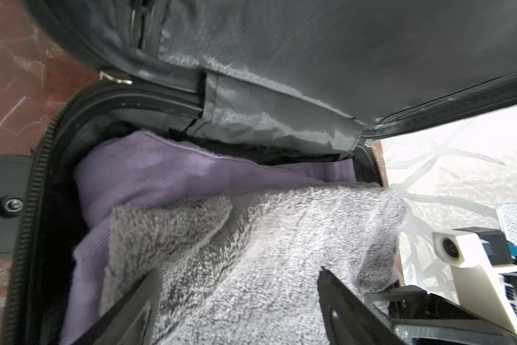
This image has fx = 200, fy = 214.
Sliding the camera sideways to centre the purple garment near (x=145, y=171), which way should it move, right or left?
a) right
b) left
b
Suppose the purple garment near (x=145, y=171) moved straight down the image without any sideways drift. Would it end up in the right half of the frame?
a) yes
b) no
b
